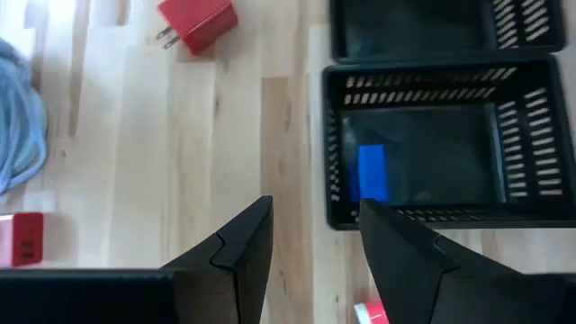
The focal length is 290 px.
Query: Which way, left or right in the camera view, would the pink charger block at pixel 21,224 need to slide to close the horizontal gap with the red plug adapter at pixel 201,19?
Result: right
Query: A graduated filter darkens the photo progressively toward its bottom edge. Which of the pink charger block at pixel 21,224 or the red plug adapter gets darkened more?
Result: the pink charger block
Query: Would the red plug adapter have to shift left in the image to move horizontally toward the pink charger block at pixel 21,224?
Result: yes
